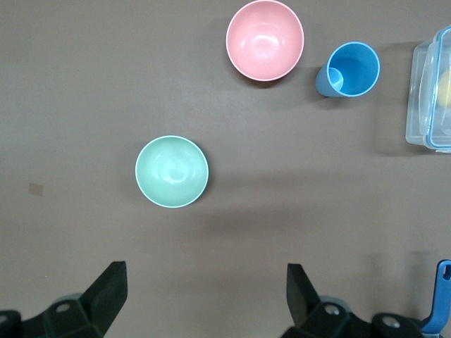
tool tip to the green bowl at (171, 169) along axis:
39.2 cm.
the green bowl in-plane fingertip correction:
Left by 9.8 cm, up by 1.6 cm.
